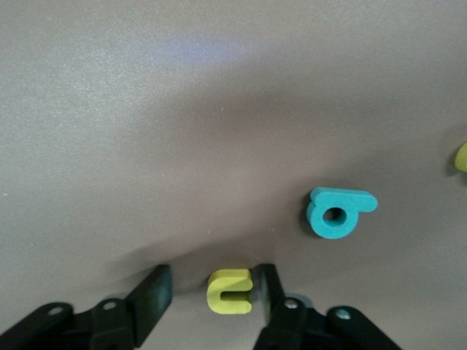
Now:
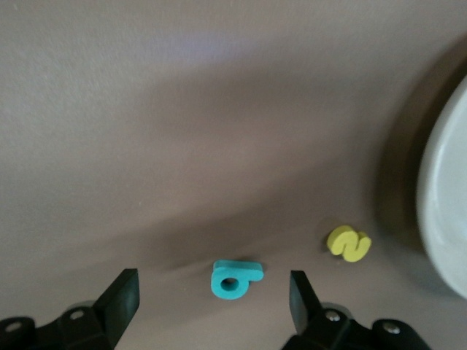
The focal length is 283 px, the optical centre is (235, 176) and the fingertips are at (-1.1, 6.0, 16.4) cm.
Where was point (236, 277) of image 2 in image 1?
[342, 207]
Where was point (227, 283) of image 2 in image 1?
[331, 215]
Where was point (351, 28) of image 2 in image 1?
out of view
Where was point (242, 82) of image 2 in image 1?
out of view
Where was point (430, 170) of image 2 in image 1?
out of view
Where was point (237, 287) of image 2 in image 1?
[345, 221]
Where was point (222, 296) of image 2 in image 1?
[327, 234]
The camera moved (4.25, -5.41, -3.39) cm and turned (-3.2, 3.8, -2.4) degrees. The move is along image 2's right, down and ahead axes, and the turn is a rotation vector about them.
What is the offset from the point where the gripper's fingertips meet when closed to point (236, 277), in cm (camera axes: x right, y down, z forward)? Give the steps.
Same point in image 1: (342, 207)
Lens distortion: small
Corrected for the turn = (342, 207) rotated by (3.2, -3.8, 2.4) degrees = (320, 195)
Shift in x = 320 − 236 = 84 px
Pixels from centre = 320 − 235 = 85 px
Depth = (focal length × move right − pixels from centre × move ahead) / shift = (283 × 4.25 − 85 × (-3.39)) / 84 = (1202.75 − (-288.15)) / 84 = 1490.9 / 84 = 17.7 cm
Right of the camera = (x − centre x) × depth / focal length = (236 − 235) × 17.7 / 283 = 0.1 cm
Down from the camera = (y − centre y) × depth / focal length = (277 − 176) × 17.7 / 283 = 6.3 cm
From the fingertips = (right, down, depth) − fingertips = (0.1, 6.3, 17.7) − (-1.1, 6.0, 16.4) = (1.2, 0.3, 1.3) cm
Between the fingers? maybe
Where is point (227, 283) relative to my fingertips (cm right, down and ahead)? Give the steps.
Same point in image 1: (331, 215)
Lens distortion: small
Corrected for the turn = (331, 215) rotated by (3.2, -3.8, 2.4) degrees = (309, 202)
Shift in x = 309 − 227 = 82 px
Pixels from centre = 309 − 235 = 74 px
Depth = (focal length × move right − pixels from centre × move ahead) / shift = (283 × 4.25 − 74 × (-3.39)) / 82 = (1202.75 − (-250.86)) / 82 = 1453.61 / 82 = 17.7 cm
Right of the camera = (x − centre x) × depth / focal length = (227 − 235) × 17.7 / 283 = -0.5 cm
Down from the camera = (y − centre y) × depth / focal length = (283 − 176) × 17.7 / 283 = 6.7 cm
From the fingertips = (right, down, depth) − fingertips = (-0.5, 6.7, 17.7) − (-1.1, 6.0, 16.4) = (0.6, 0.7, 1.3) cm
Between the fingers? maybe
